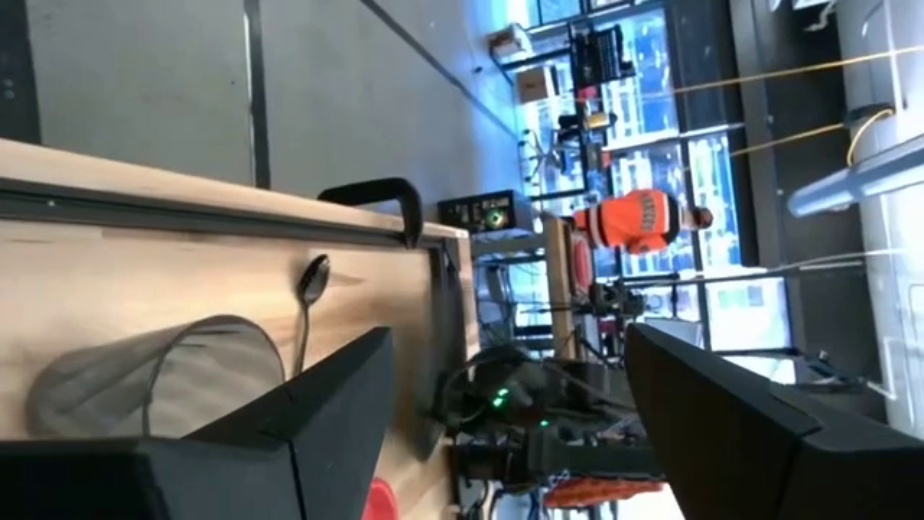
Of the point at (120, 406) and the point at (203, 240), the point at (203, 240) is lower.
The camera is 32.9 centimeters above the table.
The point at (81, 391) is 4.8 centimeters above the table.
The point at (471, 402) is 9.0 centimeters above the table.
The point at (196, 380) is 6.2 centimeters above the table.
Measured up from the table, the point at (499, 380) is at 15.7 centimeters.
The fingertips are 29.8 centimeters off the table.
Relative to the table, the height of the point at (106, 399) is 7.5 centimeters.
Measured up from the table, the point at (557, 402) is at 21.9 centimeters.
